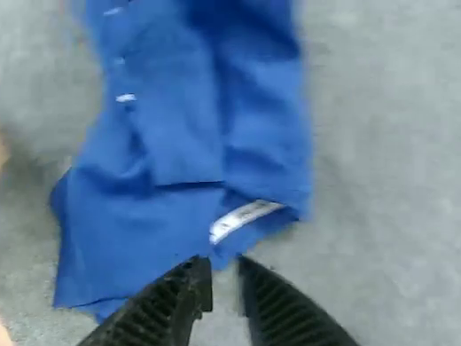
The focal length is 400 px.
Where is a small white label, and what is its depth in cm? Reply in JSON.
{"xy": [246, 217], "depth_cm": 28.8}
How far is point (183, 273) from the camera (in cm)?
12.2
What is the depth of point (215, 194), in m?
0.282
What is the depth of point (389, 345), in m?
0.311
